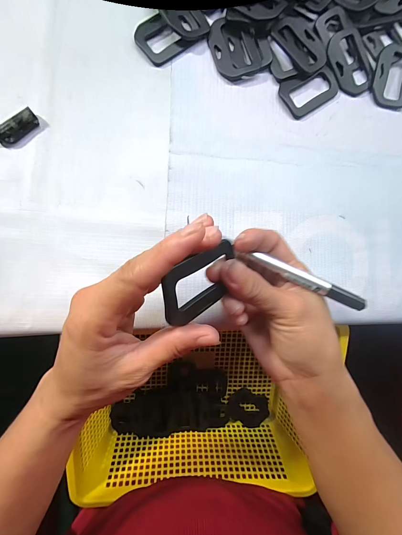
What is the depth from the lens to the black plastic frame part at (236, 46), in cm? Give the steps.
Edge pixels: (210, 49), (271, 50)
Actual span across the line of sight ≈ 6.0 cm
Apparent span = sqrt((271 - 210)^2 + (50 - 49)^2) = 61 px
Focal length ≈ 270 px
Depth = focal length * actual span / apparent span = 270 * 6.0 / 61 = 26.6 cm
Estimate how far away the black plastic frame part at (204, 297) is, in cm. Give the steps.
Edge pixels: (164, 307), (234, 254)
Actual span across the line of sight ≈ 5.2 cm
Apparent span = sqrt((234 - 164)^2 + (307 - 254)^2) = 88 px
Depth = focal length * actual span / apparent span = 270 * 5.2 / 88 = 16.0 cm
